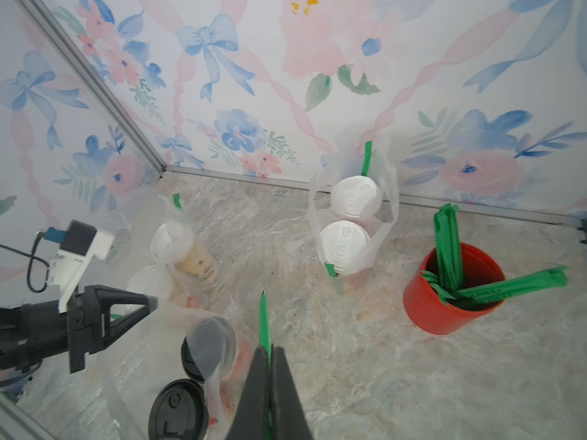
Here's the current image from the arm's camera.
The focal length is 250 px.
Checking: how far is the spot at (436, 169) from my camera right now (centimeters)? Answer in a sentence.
The camera is separated from the spot at (436, 169) by 59.0 cm.
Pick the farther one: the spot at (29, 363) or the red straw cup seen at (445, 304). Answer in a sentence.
Between the red straw cup seen at (445, 304) and the spot at (29, 363), the one that lies farther from the camera is the red straw cup seen at (445, 304).
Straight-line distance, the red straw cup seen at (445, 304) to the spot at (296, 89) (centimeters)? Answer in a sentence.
The vector from the red straw cup seen at (445, 304) to the spot at (296, 89) has a length of 45.8 cm.
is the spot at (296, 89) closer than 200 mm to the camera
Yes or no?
No.
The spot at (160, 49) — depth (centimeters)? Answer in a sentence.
Relative to the camera, the spot at (160, 49) sits at a depth of 54.5 cm.
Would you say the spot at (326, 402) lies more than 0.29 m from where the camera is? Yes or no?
Yes.
